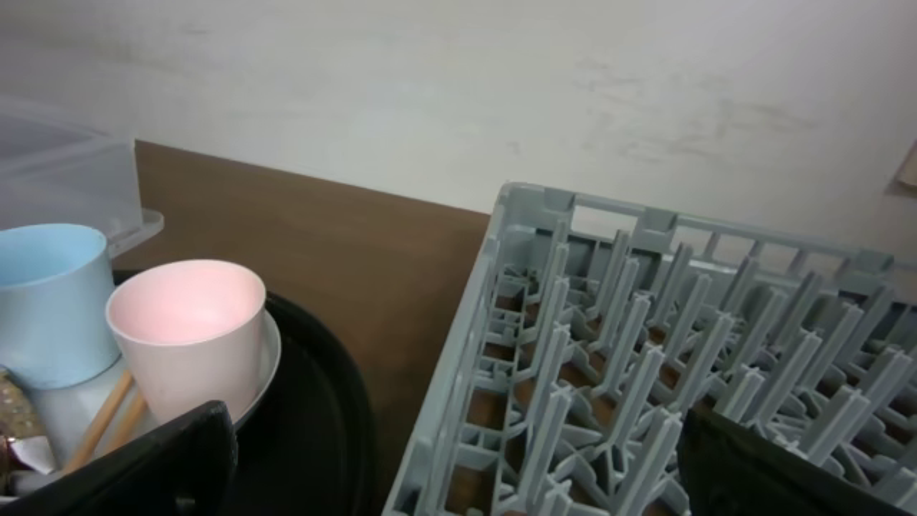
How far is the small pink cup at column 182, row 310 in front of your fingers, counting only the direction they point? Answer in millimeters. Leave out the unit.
166
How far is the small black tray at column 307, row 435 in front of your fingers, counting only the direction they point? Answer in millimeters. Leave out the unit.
145
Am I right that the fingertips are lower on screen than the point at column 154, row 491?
no
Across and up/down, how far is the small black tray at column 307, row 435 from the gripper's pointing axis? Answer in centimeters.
9.3 left / 15.0 down
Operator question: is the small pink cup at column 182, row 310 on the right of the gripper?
no
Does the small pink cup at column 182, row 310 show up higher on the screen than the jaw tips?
yes
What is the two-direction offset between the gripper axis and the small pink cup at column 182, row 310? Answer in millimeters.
164 left / 73 down
